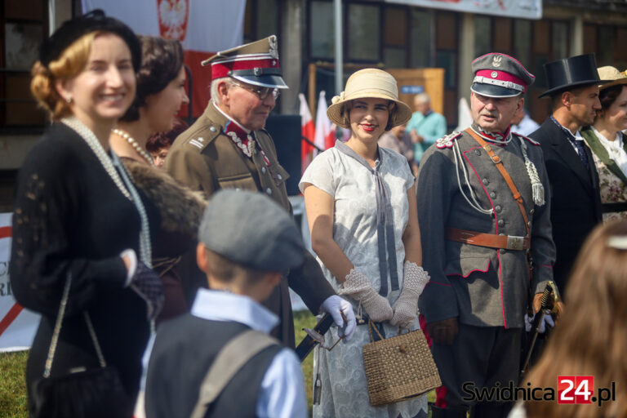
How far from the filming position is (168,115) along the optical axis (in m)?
2.75

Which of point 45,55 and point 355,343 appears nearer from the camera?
point 45,55

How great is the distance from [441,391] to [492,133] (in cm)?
141

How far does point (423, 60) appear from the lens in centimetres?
1691

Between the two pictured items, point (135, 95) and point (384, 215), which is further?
point (384, 215)

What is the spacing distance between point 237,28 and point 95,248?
7913 millimetres

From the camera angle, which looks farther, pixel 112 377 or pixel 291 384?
pixel 112 377

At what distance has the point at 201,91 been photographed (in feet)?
30.2

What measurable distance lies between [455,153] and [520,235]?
1.80 feet

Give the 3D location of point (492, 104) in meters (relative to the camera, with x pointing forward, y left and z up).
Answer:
(3.98, -0.96, 0.56)

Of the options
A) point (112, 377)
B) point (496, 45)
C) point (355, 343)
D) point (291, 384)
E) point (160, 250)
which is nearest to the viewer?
point (291, 384)

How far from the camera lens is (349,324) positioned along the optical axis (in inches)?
125

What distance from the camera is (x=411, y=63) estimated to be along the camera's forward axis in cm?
1666

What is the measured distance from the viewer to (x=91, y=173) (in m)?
2.17

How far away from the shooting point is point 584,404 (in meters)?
1.62

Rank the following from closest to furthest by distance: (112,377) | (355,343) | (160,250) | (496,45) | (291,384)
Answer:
(291,384) < (112,377) < (160,250) < (355,343) < (496,45)

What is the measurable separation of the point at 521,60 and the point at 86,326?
17969 millimetres

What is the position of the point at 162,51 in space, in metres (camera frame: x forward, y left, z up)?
(2.68, 0.55, 0.57)

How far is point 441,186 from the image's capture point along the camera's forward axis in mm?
3908

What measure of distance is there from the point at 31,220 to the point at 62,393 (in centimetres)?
48

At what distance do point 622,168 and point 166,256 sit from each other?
358cm

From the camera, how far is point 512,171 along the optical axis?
3945 millimetres

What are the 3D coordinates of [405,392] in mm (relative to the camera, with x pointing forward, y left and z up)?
(3432, -424, -846)
